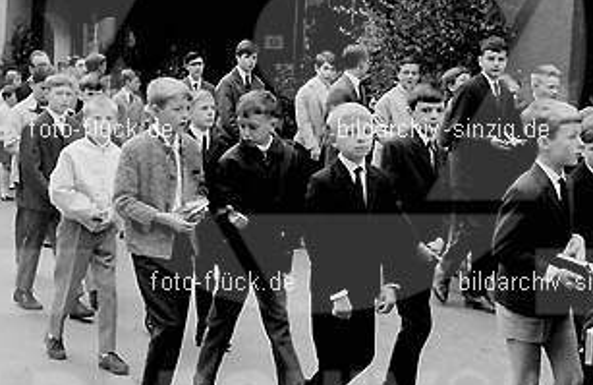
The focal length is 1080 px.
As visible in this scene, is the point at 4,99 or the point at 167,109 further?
the point at 4,99

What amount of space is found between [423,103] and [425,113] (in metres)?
0.08

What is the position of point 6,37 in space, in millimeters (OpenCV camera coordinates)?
(-5550, -2967, 20739)

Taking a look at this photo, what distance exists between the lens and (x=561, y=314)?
4995 mm

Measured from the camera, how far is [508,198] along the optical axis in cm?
506

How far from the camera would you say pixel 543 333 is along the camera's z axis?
506cm

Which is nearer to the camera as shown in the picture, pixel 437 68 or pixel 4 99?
pixel 437 68

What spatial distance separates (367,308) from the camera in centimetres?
559

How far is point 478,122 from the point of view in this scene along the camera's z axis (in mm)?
8460

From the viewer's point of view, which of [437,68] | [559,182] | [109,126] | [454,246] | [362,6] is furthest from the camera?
[362,6]

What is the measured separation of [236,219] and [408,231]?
39.7 inches

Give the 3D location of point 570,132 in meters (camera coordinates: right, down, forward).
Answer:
(1.28, -0.28, 5.03)

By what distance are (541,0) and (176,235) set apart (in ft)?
23.0

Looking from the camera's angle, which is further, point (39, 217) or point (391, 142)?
point (39, 217)

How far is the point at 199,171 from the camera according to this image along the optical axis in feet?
21.5

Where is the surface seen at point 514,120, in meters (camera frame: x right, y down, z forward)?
(1.72, -0.56, 8.49)

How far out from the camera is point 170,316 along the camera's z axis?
18.8ft

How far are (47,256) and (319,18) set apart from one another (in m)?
6.05

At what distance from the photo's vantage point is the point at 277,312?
19.8ft

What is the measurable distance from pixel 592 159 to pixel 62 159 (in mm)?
3508

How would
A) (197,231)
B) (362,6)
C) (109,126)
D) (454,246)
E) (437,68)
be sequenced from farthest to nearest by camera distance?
(362,6) > (437,68) > (454,246) > (109,126) > (197,231)

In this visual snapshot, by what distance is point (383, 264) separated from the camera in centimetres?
565

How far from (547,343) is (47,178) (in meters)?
4.42
